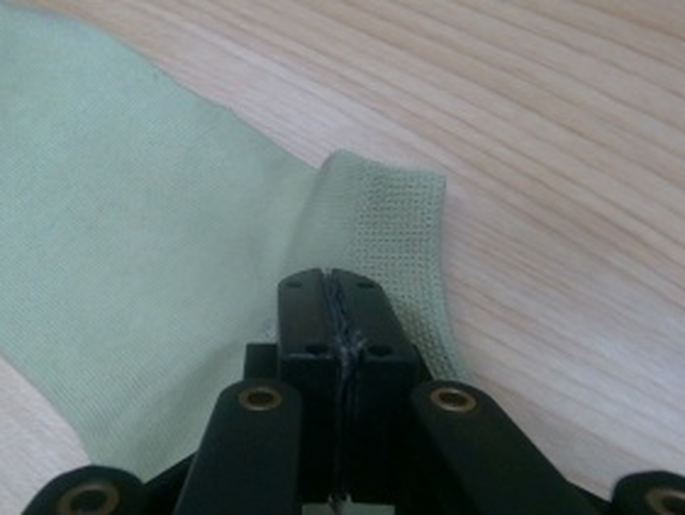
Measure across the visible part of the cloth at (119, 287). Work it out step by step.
True size ≈ 8.4 cm
Opposite edges: (65, 416), (201, 97)
Size in pixels = √((201 - 65)² + (416 - 97)²) = 347 px
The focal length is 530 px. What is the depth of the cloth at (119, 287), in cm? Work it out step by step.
Depth = focal length × true size / size in pixels = 530 × 8.4 / 347 = 12.8 cm
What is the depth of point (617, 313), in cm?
11.1
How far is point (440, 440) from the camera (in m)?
0.06
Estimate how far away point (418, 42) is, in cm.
13.8
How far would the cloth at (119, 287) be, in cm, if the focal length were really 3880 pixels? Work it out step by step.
Depth = focal length × true size / size in pixels = 3880 × 8.4 / 347 = 93.9 cm
